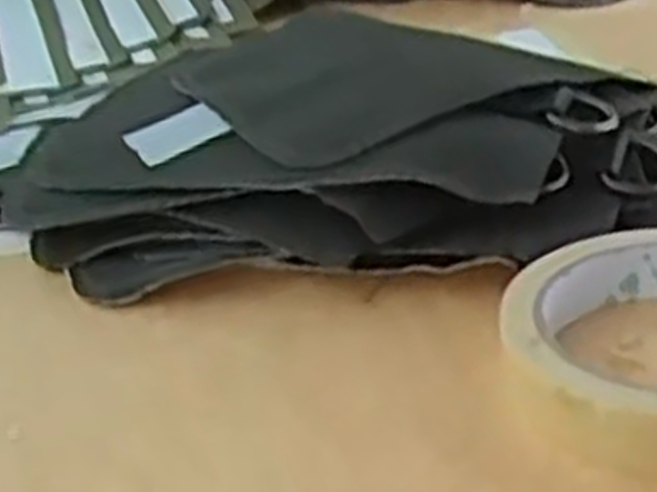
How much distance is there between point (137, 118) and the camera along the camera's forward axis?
18.23 inches

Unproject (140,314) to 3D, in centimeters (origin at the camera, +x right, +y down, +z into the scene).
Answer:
(-5.8, 2.1, 39.1)

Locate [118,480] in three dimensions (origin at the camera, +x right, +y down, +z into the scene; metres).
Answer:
(-0.053, 0.060, 0.319)

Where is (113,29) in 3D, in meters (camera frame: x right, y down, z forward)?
(-0.107, -0.108, 0.639)

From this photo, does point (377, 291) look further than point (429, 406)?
Yes

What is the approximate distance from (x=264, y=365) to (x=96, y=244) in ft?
0.279

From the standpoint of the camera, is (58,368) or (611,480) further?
(58,368)

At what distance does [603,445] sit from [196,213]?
160mm

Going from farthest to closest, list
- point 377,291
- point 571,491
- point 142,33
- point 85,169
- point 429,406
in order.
point 142,33
point 85,169
point 377,291
point 429,406
point 571,491

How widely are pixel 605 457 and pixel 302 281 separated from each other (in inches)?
4.86

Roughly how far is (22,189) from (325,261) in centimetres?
11.7

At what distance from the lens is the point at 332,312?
0.383 m

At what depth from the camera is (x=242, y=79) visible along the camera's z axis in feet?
1.547

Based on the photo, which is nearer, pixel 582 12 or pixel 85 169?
pixel 85 169

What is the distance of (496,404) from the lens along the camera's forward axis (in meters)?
0.333

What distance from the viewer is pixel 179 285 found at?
1.304ft

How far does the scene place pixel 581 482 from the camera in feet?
0.997

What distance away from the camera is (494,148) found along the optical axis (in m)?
0.399

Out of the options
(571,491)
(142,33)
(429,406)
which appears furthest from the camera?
(142,33)

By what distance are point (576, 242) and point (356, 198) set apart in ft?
0.226

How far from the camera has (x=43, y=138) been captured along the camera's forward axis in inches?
18.72

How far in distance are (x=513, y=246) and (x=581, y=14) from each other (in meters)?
0.297

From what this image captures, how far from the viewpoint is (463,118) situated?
40.9 cm
